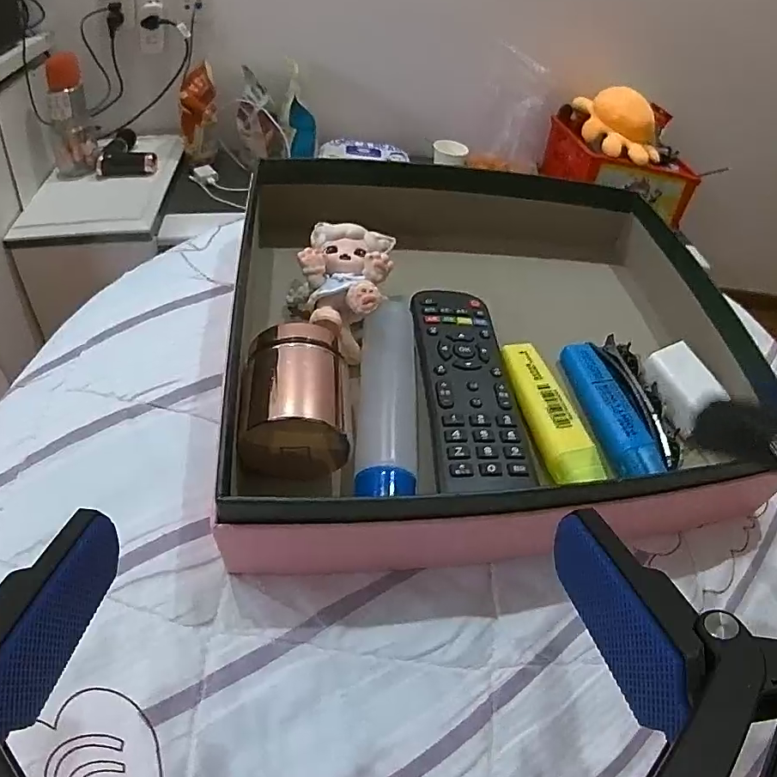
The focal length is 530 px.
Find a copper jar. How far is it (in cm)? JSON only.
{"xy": [294, 397], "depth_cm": 20.1}
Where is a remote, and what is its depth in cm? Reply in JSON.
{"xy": [470, 397], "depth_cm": 24.2}
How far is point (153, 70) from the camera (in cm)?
96.3
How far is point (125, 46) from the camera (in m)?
0.92
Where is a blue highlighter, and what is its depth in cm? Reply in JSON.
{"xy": [611, 410], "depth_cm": 24.3}
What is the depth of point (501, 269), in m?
0.34
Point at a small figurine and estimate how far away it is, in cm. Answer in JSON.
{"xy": [345, 273], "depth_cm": 26.4}
